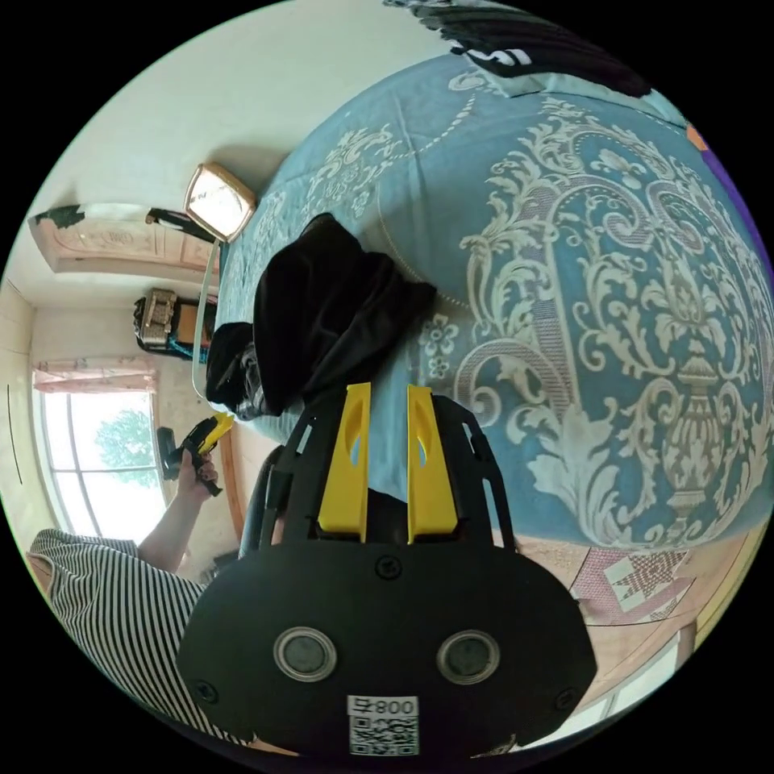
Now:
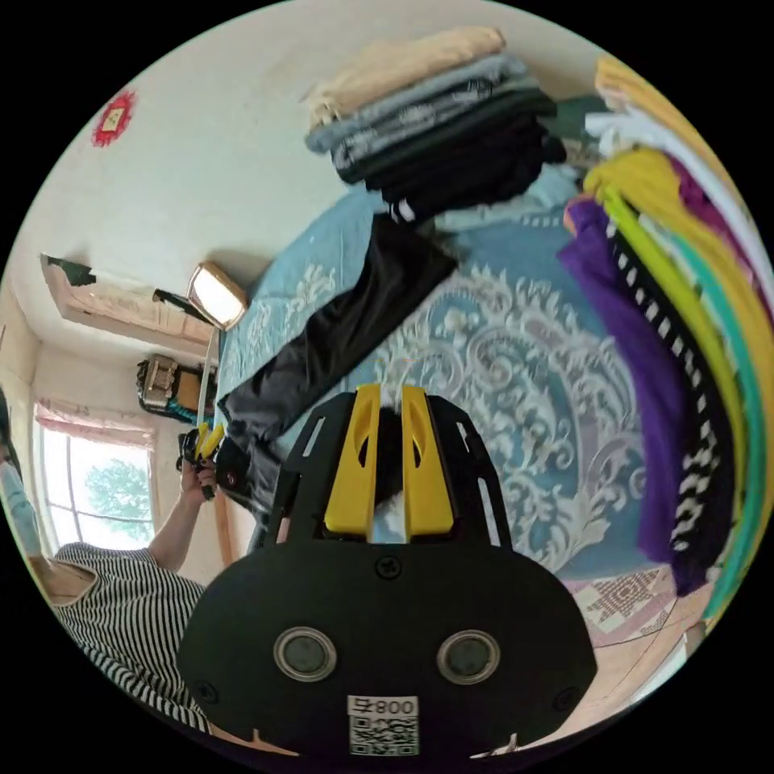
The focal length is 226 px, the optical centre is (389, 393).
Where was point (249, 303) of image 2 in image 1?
[257, 203]
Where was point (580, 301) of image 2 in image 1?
out of view
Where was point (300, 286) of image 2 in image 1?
[332, 154]
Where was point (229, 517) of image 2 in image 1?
[236, 456]
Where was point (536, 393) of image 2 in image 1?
out of view
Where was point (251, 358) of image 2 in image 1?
[258, 256]
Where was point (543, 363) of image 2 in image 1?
out of view
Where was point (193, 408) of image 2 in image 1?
[195, 342]
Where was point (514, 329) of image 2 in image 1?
out of view
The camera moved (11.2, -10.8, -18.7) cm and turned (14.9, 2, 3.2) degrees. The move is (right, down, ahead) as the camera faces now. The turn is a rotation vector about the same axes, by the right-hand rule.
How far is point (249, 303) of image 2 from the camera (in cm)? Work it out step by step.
Match in image 1: (257, 203)
Lens distortion: too large to triangulate
Depth by eye ≈ 102.0 cm
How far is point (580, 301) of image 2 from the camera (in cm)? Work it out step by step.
Match in image 1: out of view, so can't triangulate
Depth by eye ≈ 21.0 cm
